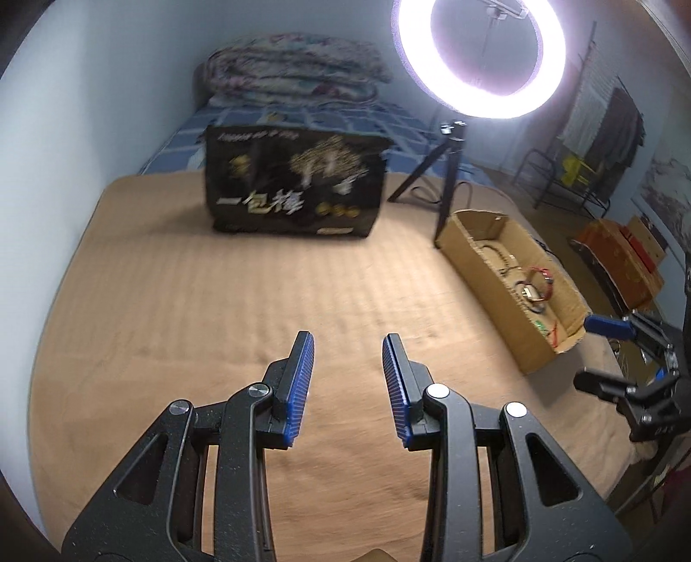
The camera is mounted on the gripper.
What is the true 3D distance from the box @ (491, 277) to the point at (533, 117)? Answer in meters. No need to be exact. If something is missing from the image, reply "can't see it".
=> ~2.22 metres
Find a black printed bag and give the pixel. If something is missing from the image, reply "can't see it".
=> (293, 186)
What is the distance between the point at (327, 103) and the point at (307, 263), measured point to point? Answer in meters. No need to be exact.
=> ~0.90 metres
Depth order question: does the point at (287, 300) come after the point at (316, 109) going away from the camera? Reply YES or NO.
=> NO
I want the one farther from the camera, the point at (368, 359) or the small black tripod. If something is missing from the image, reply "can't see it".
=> the small black tripod
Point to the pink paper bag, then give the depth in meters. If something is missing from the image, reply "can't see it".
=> can't see it
